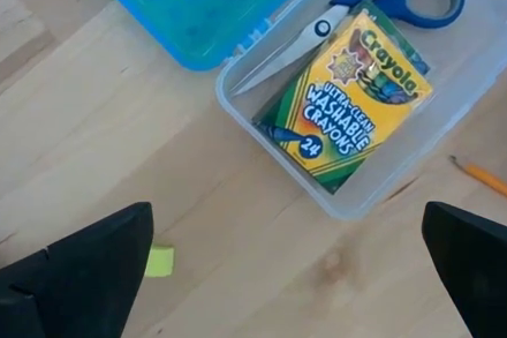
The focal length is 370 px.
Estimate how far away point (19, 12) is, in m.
0.242
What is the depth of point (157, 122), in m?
0.263
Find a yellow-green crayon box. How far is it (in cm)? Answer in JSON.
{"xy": [352, 91], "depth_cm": 24.0}
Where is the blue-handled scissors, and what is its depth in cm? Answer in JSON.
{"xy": [385, 4], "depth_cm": 26.4}
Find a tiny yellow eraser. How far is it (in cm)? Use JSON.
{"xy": [159, 262], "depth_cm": 27.2}
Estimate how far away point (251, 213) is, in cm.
28.1
